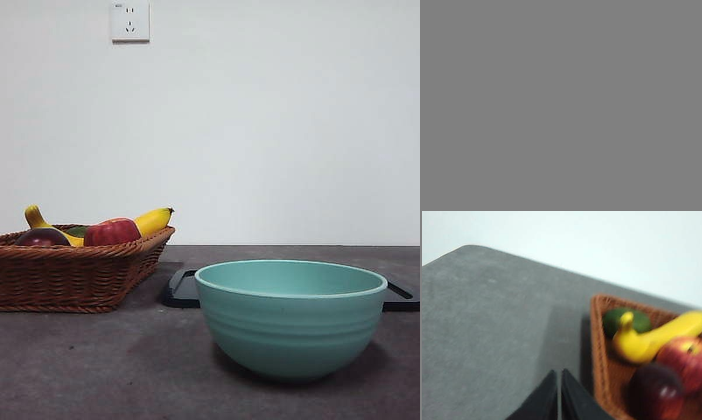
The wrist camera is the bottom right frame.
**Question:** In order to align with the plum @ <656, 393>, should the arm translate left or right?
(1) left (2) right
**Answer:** (2) right

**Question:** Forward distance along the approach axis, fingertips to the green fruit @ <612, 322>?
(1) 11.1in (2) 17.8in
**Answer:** (1) 11.1in

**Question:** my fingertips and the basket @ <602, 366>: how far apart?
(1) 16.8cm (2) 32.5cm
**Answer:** (1) 16.8cm

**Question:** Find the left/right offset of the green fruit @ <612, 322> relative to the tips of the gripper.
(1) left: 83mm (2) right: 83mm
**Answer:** (2) right: 83mm

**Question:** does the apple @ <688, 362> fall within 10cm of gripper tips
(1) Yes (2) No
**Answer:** (2) No

